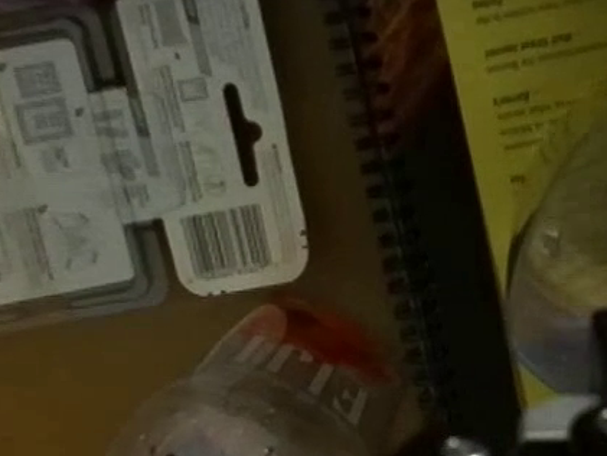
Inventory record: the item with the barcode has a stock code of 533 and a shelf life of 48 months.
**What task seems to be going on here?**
A gripper seems to be moving over a cluttered surface, but the exact task isn't clear.

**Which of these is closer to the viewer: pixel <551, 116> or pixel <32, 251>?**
pixel <551, 116>

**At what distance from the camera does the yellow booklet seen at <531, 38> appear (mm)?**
325 mm

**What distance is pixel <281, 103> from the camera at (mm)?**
372 mm

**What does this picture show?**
A dim, close-up view of a brown surface with a white and clear retail package, a black spiral binding, a yellow printed page, and a clear object with pale lettering and a red patch next to it.

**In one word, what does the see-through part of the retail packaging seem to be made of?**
Plastic

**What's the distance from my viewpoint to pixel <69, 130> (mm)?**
372 mm

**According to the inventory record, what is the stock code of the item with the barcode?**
The stock code of the item is 533.

